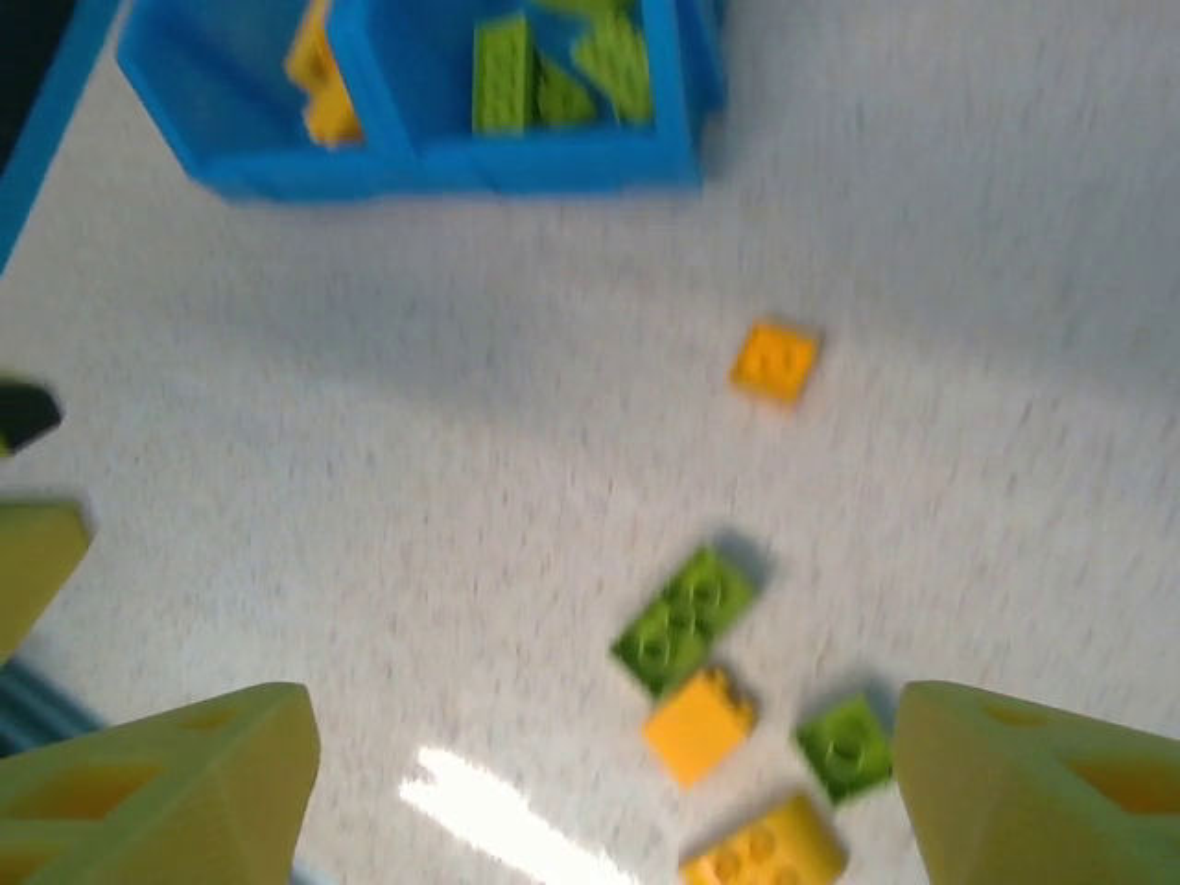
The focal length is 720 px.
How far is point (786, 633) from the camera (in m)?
0.310
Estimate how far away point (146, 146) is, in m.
0.536
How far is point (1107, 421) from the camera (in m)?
0.285
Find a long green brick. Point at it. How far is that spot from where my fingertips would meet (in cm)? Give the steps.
Where the fingertips would meet: pixel (603, 718), depth ≈ 9.3 cm
Long green brick: pixel (666, 644), depth ≈ 30.5 cm
Forward = object depth - fingertip depth = 30.5 - 9.3 = 21.2 cm
Right of the fingertips ≈ 3.0 cm
Down from the fingertips ≈ 4.8 cm
Distance = sqrt(forward^2 + right^2 + down^2) = sqrt(21.2^2 + 3.0^2 + 4.8^2) = 21.9 cm
